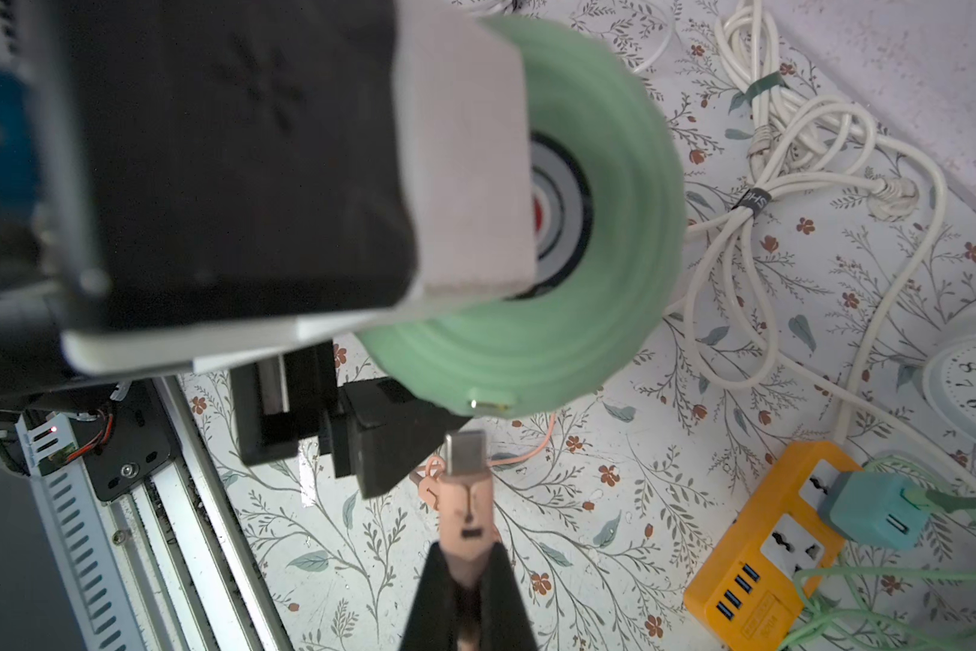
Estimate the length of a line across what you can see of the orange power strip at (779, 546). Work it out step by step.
Real size ~ 15.8 cm
Edges: (719, 637), (843, 452)
Size in the image = sqrt((843 - 719)**2 + (637 - 452)**2) = 223 px
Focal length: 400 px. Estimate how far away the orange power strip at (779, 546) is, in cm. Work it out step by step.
Distance from the camera = focal length * real size / size in the image = 400 * 15.8 / 223 = 28.3 cm
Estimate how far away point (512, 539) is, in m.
0.326
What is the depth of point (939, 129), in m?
0.405
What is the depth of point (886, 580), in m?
0.308
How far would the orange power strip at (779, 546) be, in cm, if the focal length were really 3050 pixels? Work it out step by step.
Distance from the camera = focal length * real size / size in the image = 3050 * 15.8 / 223 = 216.1 cm
